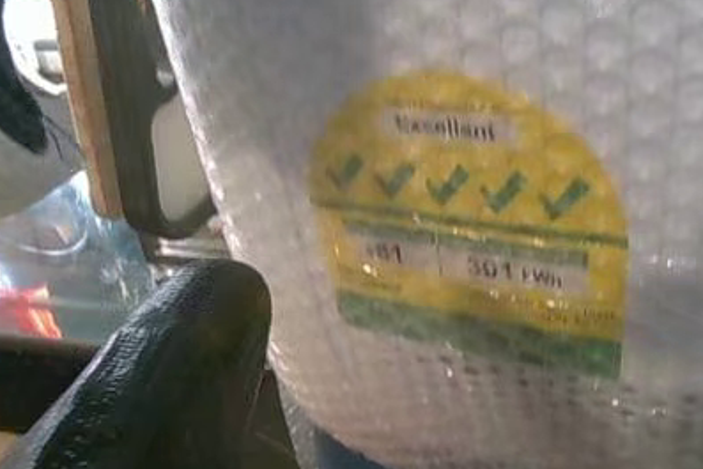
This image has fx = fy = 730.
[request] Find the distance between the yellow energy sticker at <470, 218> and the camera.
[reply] 16.5cm from the camera.
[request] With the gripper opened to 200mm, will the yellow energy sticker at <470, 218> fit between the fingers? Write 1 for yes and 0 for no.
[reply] 1
